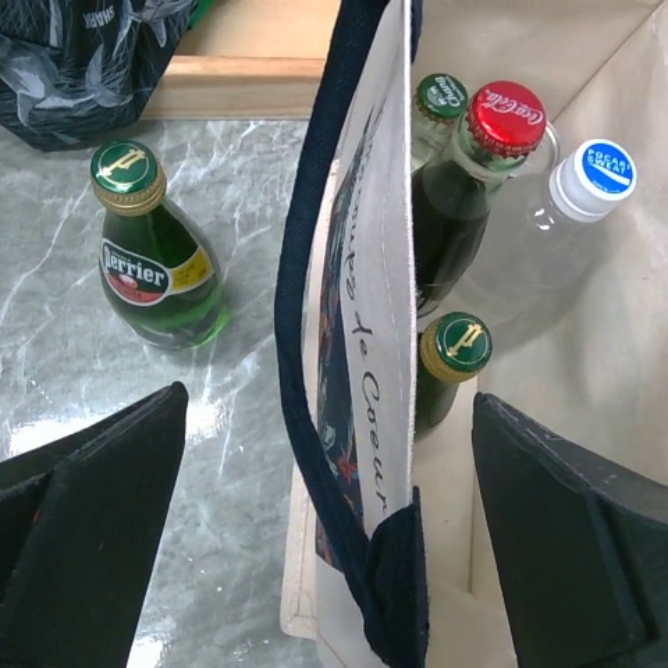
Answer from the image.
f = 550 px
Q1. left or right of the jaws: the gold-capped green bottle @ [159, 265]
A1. left

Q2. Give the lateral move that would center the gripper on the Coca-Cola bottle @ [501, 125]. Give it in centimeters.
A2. 5.5cm right

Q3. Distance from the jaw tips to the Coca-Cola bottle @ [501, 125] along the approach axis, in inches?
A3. 3.4in

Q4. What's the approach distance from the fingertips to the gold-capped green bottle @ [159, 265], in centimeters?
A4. 11.4cm

